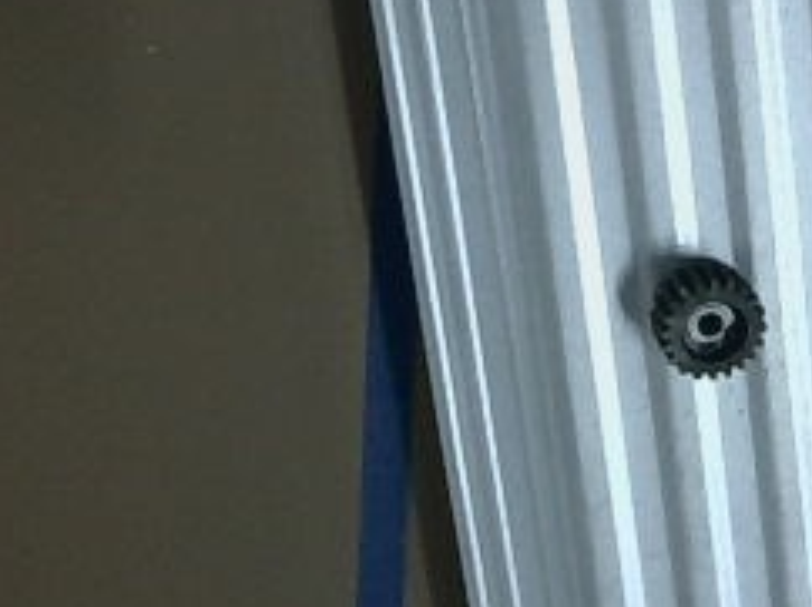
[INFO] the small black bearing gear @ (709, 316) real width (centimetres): 2
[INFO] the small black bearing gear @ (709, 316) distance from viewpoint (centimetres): 31
